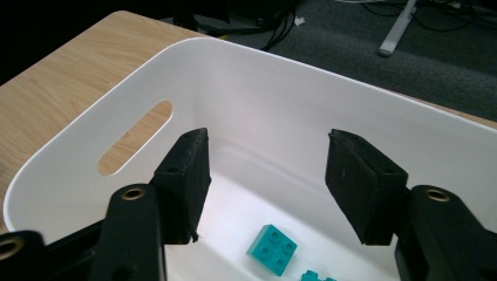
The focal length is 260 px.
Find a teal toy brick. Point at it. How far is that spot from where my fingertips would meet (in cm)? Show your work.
Where the fingertips would meet: at (268, 155), depth ≈ 11.2 cm
Teal toy brick: at (271, 249), depth ≈ 22.5 cm
Ahead = object depth - fingertip depth = 22.5 - 11.2 = 11.3 cm
Right of the fingertips ≈ 1.2 cm
Down from the fingertips ≈ 9.1 cm
Straight-line distance = sqrt(ahead^2 + right^2 + down^2) = sqrt(11.3^2 + 1.2^2 + 9.1^2) = 14.6 cm
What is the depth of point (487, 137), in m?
0.139
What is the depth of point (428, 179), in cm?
17.8
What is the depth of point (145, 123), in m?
0.361
